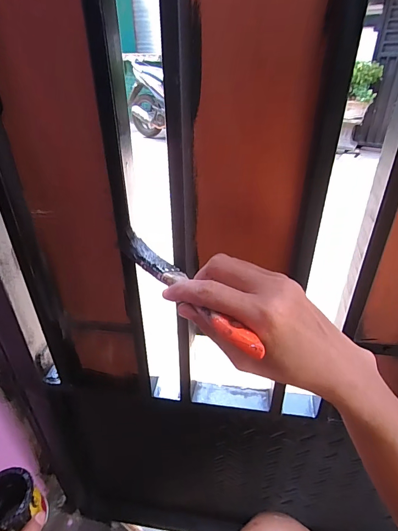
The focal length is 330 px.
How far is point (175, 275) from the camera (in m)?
0.240
